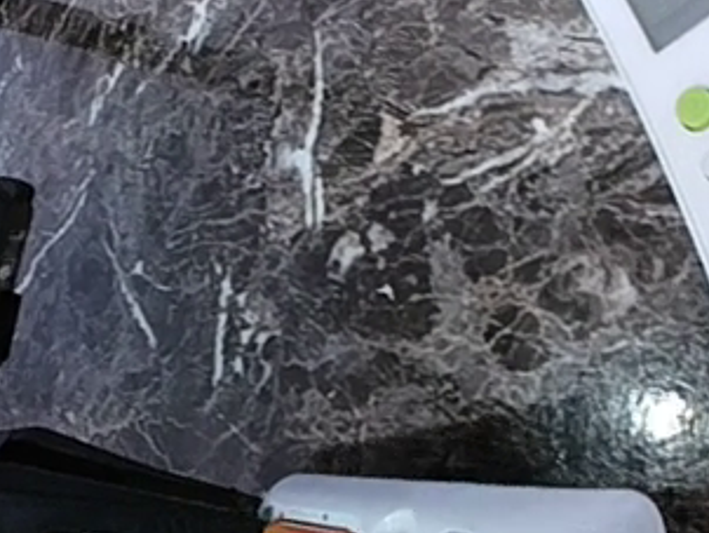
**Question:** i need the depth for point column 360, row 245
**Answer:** 23.2 centimetres.

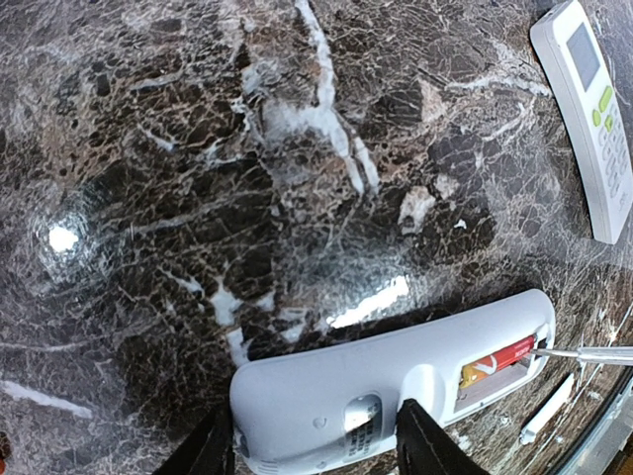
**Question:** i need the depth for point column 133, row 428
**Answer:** 8.6 centimetres.

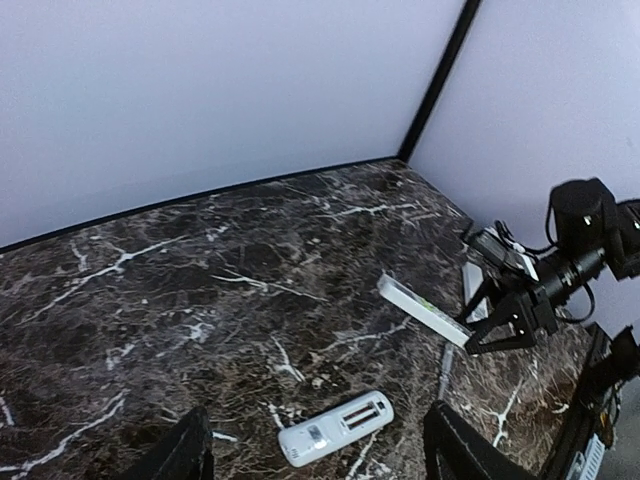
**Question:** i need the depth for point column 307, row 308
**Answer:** 47.7 centimetres.

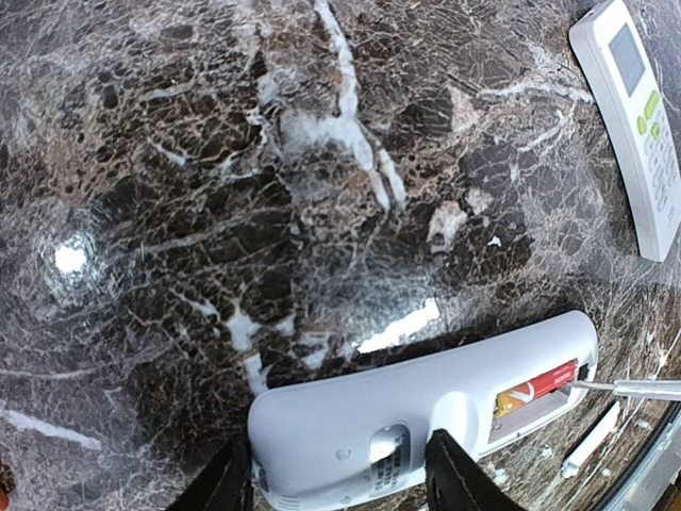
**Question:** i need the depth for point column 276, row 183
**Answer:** 8.8 centimetres.

